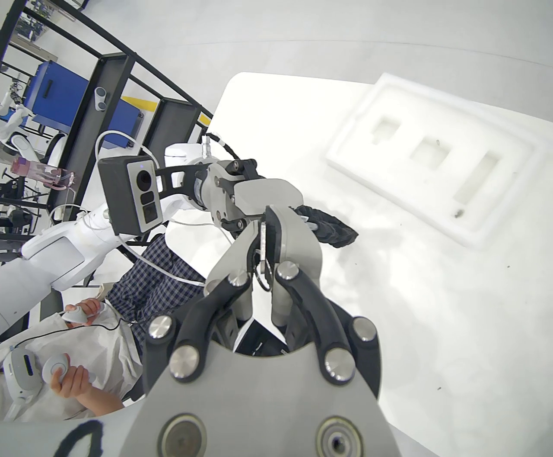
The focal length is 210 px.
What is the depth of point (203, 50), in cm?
179.0
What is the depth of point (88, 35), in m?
3.08
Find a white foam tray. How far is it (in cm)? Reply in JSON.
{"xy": [456, 164], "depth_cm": 33.4}
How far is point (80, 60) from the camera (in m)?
2.84
